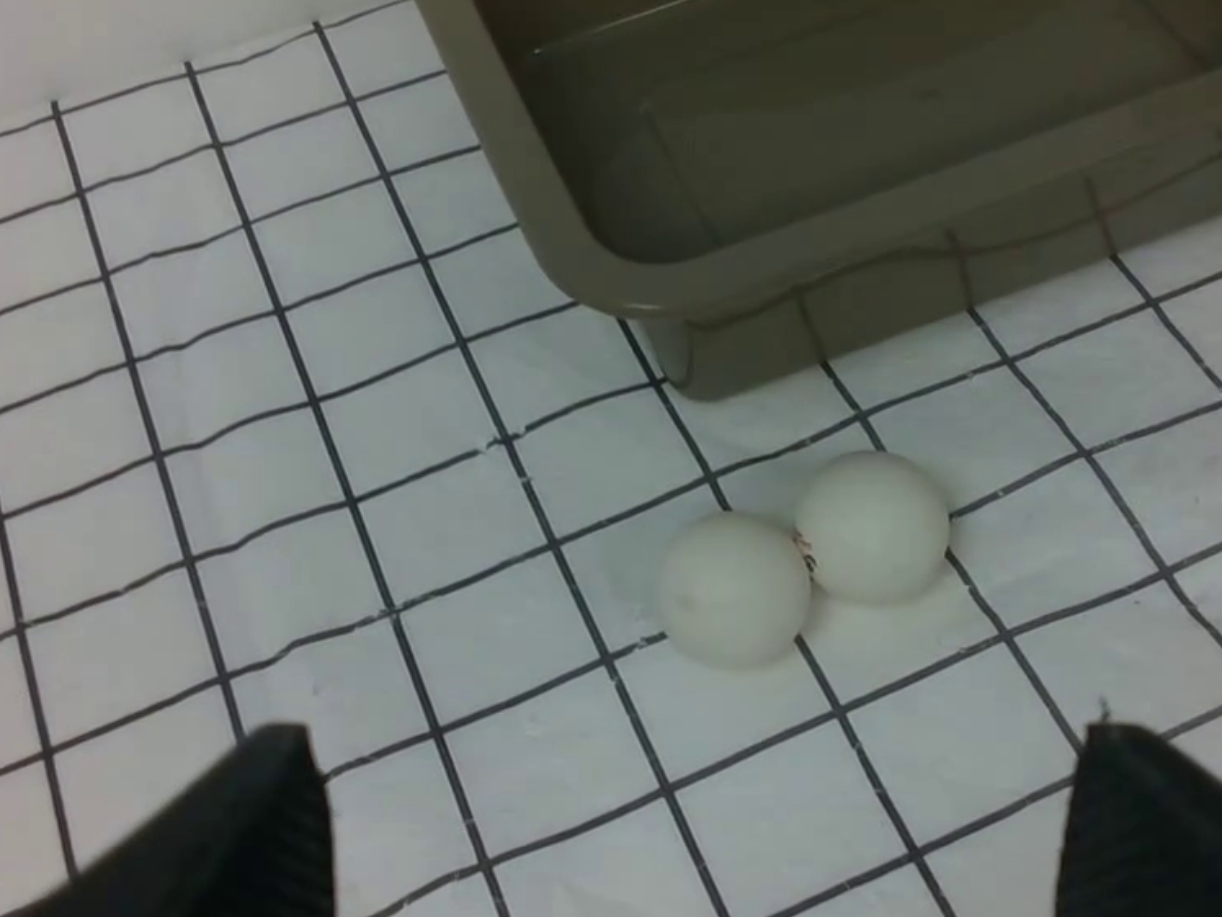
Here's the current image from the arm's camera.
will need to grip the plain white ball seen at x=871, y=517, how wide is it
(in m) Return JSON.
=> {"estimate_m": 0.039}
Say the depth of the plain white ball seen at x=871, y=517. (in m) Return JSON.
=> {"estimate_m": 0.368}
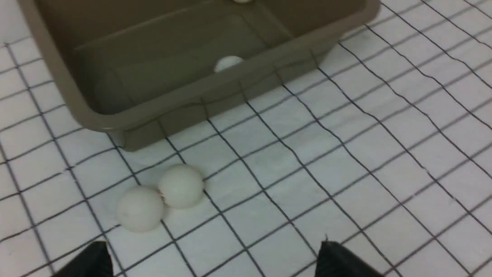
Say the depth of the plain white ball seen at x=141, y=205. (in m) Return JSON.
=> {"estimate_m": 0.332}
